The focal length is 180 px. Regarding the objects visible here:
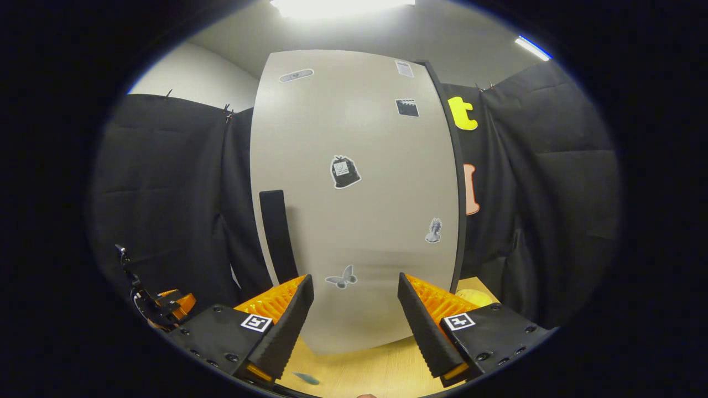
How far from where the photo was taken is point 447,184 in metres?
0.295

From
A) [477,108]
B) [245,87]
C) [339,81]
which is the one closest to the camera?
[339,81]

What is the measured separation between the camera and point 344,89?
10.89 inches

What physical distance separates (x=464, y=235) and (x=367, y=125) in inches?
12.06

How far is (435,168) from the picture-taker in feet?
0.957

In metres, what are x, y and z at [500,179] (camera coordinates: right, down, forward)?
(0.787, -0.139, 0.706)

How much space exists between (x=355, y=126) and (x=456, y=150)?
19.9cm

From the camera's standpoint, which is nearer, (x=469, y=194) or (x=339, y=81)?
(x=339, y=81)

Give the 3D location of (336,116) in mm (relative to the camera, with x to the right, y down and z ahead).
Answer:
(-33, -175, 281)

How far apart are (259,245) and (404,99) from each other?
88.6cm

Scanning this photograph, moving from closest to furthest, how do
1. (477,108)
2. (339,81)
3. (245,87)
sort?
(339,81), (477,108), (245,87)

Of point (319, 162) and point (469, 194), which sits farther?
point (469, 194)

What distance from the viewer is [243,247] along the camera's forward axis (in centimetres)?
76.3

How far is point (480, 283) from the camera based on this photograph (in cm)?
61.6

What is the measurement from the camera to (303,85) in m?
0.278

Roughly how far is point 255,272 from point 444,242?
90.5cm

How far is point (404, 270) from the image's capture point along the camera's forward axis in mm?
304

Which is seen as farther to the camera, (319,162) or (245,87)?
(245,87)

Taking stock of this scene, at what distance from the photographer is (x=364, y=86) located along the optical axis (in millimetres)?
275

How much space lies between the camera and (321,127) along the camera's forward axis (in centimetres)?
28.2

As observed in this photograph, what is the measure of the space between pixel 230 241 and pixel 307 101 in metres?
0.877

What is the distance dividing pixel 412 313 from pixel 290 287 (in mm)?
98

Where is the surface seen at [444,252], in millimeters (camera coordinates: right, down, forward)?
(179, 113, 308)
